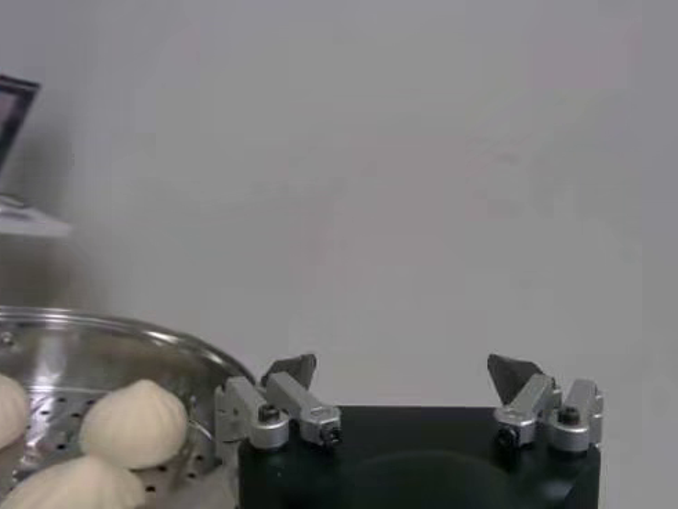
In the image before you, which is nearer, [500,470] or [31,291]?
[500,470]

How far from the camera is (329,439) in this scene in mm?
145

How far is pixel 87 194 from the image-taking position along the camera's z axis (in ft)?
3.24

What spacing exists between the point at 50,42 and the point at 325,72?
0.93 meters

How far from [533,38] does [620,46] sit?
8.4 cm

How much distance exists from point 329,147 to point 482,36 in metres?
0.23

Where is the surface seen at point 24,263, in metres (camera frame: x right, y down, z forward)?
(-0.749, 0.022, 1.152)

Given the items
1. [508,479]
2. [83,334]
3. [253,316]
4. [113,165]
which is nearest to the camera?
[508,479]

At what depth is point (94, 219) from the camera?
3.145ft

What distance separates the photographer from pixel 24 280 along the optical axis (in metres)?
1.14

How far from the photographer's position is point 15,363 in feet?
1.40

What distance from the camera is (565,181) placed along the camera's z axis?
0.40 meters

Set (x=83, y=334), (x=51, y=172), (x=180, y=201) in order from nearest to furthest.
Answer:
(x=83, y=334)
(x=180, y=201)
(x=51, y=172)

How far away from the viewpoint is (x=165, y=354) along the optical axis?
1.433 ft

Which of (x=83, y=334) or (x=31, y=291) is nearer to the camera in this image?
(x=83, y=334)

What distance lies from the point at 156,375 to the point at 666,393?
1.444 ft

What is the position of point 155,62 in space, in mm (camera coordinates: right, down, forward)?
(-340, -356, 876)

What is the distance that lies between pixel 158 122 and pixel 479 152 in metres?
0.62

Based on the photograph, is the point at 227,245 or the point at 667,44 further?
the point at 227,245

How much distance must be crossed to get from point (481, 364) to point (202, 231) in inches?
19.36

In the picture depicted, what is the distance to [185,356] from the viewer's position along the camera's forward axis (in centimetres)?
42.9

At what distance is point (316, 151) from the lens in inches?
23.84

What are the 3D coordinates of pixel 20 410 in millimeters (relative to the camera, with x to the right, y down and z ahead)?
(-236, 116, 358)
